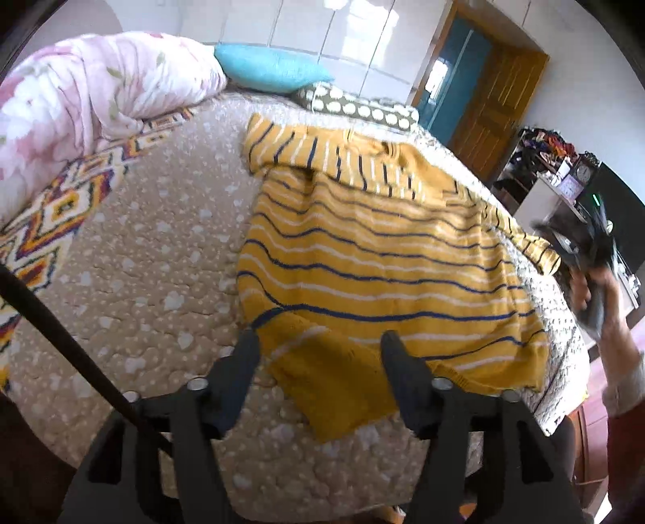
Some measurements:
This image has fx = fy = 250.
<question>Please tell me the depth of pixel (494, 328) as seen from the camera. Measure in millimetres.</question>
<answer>213 mm.</answer>
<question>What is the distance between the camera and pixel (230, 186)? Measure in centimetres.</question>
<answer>28.0 cm.</answer>
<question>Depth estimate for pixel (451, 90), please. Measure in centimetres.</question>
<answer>213.2 cm.</answer>
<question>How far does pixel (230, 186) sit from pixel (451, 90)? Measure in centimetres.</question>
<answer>324.7 cm.</answer>
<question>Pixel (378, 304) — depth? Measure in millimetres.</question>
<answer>203 mm.</answer>
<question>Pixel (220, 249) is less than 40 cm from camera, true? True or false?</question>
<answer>True.</answer>
